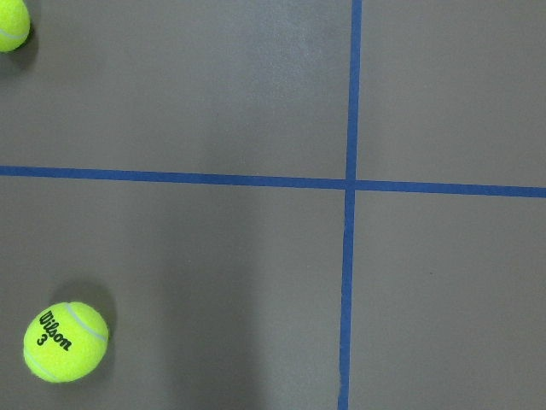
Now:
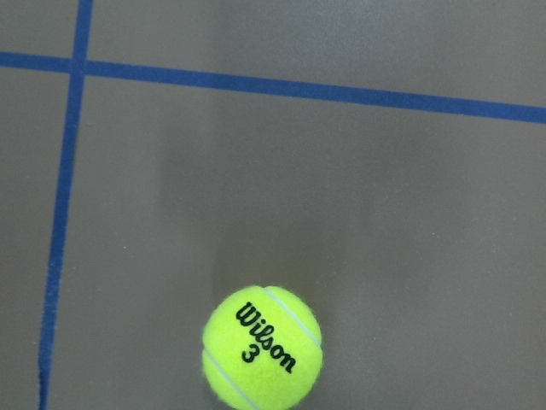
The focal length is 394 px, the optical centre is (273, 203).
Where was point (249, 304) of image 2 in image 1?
[49, 312]
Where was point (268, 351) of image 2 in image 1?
[52, 337]
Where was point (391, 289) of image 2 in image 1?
[167, 300]
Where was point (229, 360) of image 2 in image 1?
[30, 345]
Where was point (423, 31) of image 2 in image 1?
[176, 133]
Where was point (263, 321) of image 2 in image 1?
[53, 320]
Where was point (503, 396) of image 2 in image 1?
[247, 367]
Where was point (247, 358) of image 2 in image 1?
[40, 342]
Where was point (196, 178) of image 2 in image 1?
[37, 235]
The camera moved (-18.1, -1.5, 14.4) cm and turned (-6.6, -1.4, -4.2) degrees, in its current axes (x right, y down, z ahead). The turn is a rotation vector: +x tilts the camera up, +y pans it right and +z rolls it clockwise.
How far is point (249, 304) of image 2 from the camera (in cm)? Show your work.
In image 1: (49, 312)
Lens distortion: small
Corrected for the turn = (49, 312) rotated by (6.6, 1.4, 4.2) degrees = (61, 248)
Parallax in x = 61 - 249 = -188 px
Pixels from centre = 61 - 273 = -212 px
Depth = (focal length × move right - pixels from centre × move ahead) / parallax = (394 × (-18.1) - (-212) × 14.4) / (-188) = (-7131.4 - (-3052.8)) / (-188) = -4078.6 / (-188) = 21.7 cm
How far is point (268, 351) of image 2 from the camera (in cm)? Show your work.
In image 1: (52, 337)
Lens distortion: small
Corrected for the turn = (52, 337) rotated by (6.6, 1.4, 4.2) degrees = (63, 271)
Parallax in x = 63 - 268 = -205 px
Pixels from centre = 63 - 273 = -210 px
Depth = (focal length × move right - pixels from centre × move ahead) / parallax = (394 × (-18.1) - (-210) × 14.4) / (-205) = (-7131.4 - (-3024)) / (-205) = -4107.4 / (-205) = 20.0 cm
